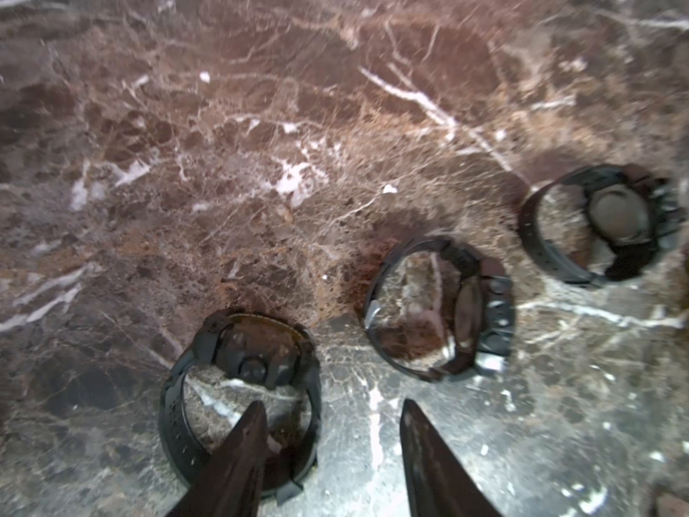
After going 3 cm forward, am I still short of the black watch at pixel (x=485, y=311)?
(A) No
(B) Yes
(B)
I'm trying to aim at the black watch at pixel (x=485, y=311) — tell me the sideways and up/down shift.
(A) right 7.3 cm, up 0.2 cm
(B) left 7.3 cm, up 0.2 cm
(A)
